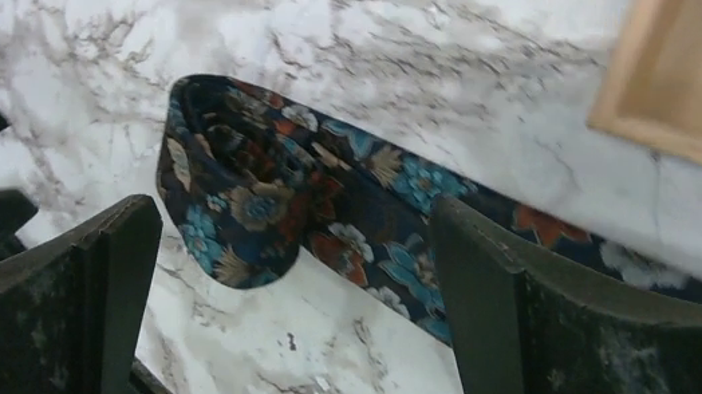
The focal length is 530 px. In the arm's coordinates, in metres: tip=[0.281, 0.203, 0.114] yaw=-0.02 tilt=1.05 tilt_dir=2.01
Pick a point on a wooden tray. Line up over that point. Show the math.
Wooden tray: at (665, 99)
Spot straight below the gripper: (439, 184)
Error right in the picture ≈ 0.084 m
Error up in the picture ≈ 0.031 m
Picture right, in the arm's axes = (cos(yaw), sin(yaw)) = (cos(-0.02), sin(-0.02)) = (1.000, -0.020)
Picture up, in the arm's axes = (-sin(yaw), cos(yaw)) = (0.020, 1.000)
Move = error right × picture right + error up × picture up = 0.084 × (1.000, -0.020) + 0.031 × (0.020, 1.000) = (0.085, 0.029) m
Goal = tip + move = (0.281, 0.203) + (0.085, 0.029) = (0.366, 0.232) m
Length of the move = √(0.085² + 0.029²) = 0.090 m
Lined up to begin with (within 0.02 m)? 0.090 ≥ 0.02, so no
